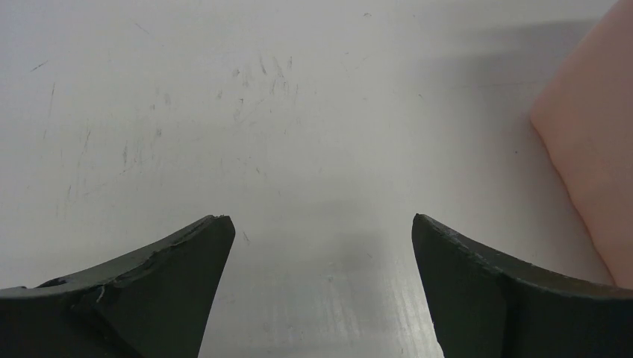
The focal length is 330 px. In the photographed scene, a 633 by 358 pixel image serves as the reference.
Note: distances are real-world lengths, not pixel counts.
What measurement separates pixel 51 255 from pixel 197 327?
141 millimetres

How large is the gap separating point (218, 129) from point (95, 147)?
0.275ft

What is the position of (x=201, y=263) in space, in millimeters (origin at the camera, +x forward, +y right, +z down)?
(120, -45, 30)

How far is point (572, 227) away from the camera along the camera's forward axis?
20.1cm

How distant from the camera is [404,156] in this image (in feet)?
0.72

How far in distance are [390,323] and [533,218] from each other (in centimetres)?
11.3

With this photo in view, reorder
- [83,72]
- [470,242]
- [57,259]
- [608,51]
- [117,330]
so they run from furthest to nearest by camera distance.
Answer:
[83,72] → [57,259] → [608,51] → [470,242] → [117,330]

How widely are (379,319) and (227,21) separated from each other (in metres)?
0.25

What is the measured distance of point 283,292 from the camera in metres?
0.19

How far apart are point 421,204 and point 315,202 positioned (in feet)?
0.22

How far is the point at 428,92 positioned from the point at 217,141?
155mm

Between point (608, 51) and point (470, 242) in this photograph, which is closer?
point (470, 242)

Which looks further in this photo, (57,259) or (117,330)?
(57,259)

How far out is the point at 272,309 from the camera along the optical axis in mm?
184

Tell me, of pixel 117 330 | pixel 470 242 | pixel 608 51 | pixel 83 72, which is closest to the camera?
pixel 117 330

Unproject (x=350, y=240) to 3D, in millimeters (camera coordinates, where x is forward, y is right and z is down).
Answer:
(198, 18, 36)

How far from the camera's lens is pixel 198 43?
0.828ft

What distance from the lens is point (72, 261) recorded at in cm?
19.2

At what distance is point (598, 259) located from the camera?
0.19 meters

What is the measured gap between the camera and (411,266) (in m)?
0.19

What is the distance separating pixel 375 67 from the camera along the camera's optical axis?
0.24 m

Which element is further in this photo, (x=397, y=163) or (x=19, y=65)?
(x=19, y=65)

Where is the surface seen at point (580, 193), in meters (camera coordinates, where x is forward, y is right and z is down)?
(0.193, 0.156, 0.007)
